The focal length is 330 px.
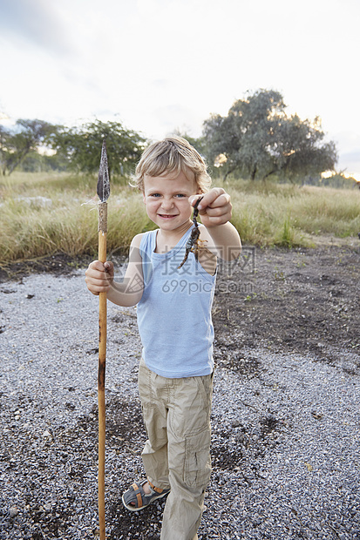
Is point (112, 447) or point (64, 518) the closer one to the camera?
point (64, 518)

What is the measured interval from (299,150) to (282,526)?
19.8m

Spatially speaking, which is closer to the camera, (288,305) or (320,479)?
(320,479)

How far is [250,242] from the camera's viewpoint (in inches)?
251

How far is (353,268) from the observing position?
206 inches

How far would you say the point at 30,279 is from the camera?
14.2 feet

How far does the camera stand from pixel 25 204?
6.34 metres

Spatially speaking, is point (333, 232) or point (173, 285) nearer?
point (173, 285)

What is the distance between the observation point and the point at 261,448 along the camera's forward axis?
1854mm

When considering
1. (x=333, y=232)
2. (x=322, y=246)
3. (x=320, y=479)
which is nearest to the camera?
(x=320, y=479)

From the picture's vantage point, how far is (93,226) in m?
5.17

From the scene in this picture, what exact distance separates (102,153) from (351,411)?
7.31 feet

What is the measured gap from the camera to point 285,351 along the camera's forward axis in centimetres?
289

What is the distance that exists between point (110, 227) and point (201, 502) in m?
4.34

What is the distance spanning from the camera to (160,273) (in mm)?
1346

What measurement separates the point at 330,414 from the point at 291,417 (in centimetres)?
28

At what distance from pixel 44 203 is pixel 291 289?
16.0ft

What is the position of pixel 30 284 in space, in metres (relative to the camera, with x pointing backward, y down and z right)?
(-4.16, 0.18, -1.89)

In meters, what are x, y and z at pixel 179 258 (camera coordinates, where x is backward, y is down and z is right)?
(-1.30, -0.05, 0.00)

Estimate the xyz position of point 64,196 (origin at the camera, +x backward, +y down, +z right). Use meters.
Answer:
(-6.96, -1.55, -2.44)

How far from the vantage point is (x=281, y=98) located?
18.5 metres

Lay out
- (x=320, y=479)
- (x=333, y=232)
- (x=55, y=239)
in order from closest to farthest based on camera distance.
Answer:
(x=320, y=479), (x=55, y=239), (x=333, y=232)

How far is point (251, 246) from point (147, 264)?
510 centimetres
